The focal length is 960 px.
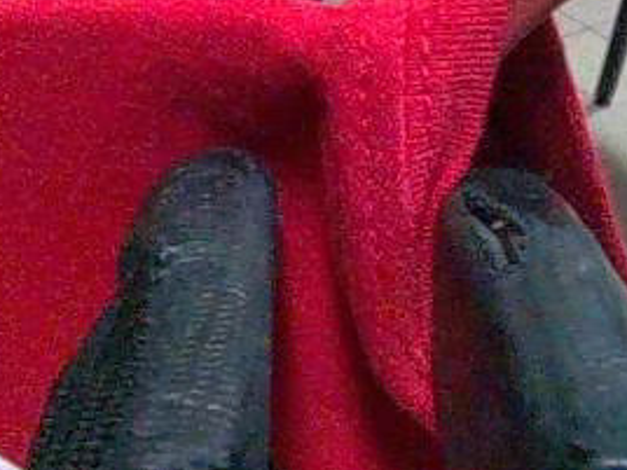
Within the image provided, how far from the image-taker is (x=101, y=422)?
0.201 feet

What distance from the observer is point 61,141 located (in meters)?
0.105

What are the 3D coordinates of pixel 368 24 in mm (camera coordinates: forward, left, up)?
(87, -5, 20)

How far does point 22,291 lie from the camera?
116 mm

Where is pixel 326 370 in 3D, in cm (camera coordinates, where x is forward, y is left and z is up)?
(9.1, -0.1, -1.2)

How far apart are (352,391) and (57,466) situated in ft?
0.120

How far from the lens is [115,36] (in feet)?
0.321

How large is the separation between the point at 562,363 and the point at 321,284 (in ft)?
0.103

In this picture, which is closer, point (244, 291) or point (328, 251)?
point (244, 291)

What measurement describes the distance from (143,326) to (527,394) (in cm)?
2.6

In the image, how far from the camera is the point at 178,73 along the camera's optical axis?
9.7cm

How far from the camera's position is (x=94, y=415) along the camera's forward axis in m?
0.062

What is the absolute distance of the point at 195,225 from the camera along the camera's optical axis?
74 mm

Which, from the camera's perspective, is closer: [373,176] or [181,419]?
[181,419]

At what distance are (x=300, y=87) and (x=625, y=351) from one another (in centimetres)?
3.9

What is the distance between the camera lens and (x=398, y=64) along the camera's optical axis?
0.275ft

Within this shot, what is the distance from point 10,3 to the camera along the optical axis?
10.2cm

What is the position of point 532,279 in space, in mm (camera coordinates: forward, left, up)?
(71, -16, -3)

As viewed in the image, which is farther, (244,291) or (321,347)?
(321,347)

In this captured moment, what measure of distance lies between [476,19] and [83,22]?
4.2 cm

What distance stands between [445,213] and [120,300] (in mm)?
28
